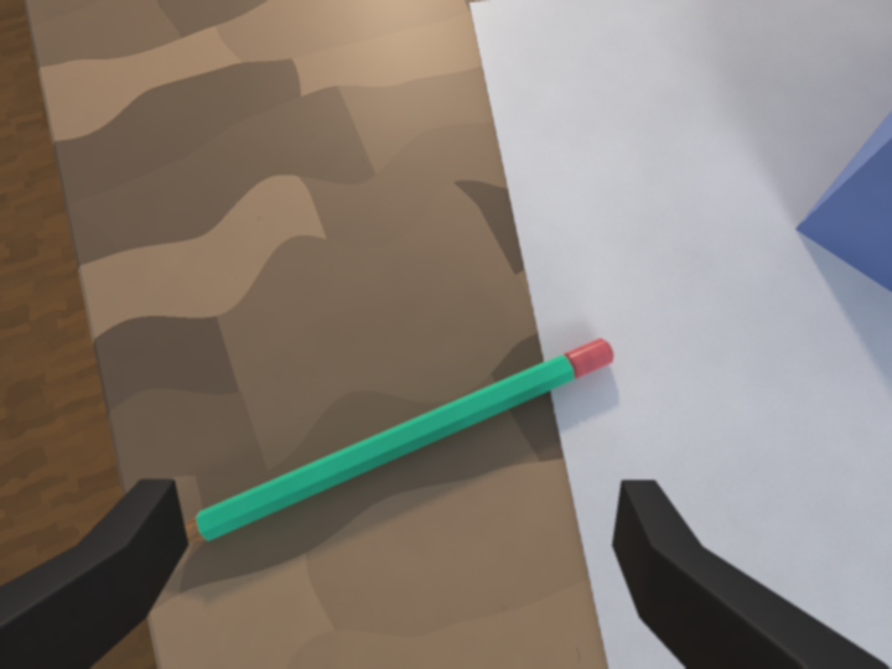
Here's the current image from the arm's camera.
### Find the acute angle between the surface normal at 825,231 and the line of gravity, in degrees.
90 deg.

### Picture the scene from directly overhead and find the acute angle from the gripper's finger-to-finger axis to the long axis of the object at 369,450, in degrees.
24 deg.

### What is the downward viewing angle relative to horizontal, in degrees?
69 deg.

